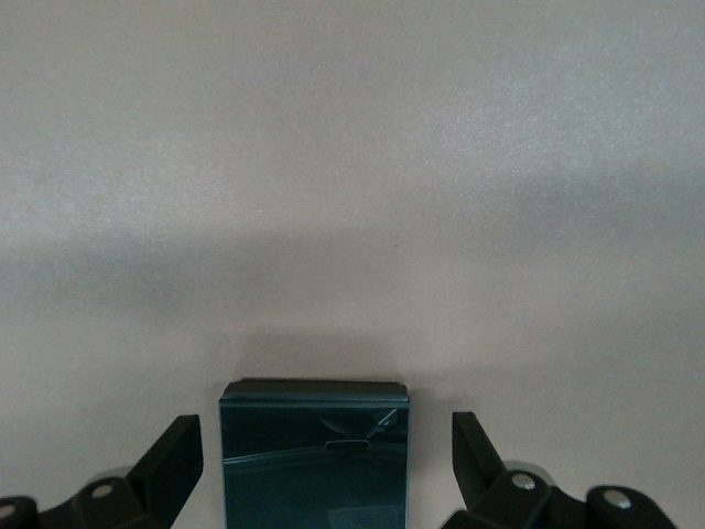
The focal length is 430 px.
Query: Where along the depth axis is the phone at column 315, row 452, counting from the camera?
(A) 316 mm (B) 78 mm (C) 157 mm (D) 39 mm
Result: C
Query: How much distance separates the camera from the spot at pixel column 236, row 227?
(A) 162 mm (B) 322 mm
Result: A
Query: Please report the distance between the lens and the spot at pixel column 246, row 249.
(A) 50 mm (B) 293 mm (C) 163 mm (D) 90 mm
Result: C
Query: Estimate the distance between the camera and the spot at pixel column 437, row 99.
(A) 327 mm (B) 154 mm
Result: B
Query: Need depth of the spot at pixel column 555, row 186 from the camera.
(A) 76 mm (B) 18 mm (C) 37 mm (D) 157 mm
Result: D
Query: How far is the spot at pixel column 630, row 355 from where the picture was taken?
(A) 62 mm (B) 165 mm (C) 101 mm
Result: B
